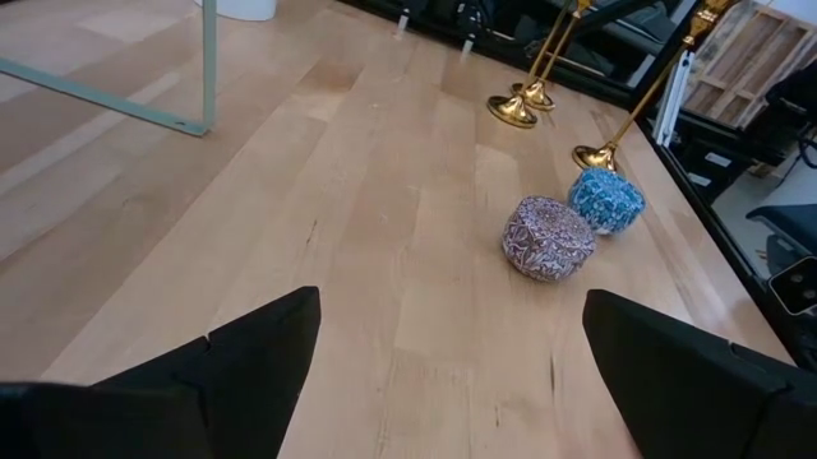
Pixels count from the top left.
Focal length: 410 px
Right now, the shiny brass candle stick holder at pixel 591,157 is 17.5 in from the gripper tips.
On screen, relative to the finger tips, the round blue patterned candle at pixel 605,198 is higher.
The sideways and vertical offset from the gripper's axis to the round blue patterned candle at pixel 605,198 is 6.3 in to the right and 1.6 in down.
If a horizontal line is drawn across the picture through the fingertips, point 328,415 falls below it.
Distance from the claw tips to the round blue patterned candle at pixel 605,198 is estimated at 12.1 in.
